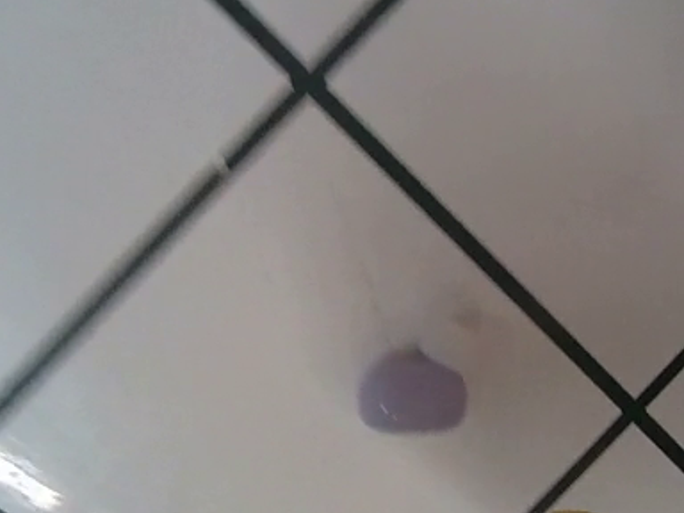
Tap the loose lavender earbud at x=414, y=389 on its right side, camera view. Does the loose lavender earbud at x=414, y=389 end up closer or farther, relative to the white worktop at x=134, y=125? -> closer
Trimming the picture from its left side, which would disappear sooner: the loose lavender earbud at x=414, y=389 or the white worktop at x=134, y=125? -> the white worktop
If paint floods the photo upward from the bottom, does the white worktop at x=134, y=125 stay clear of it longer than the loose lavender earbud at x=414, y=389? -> yes
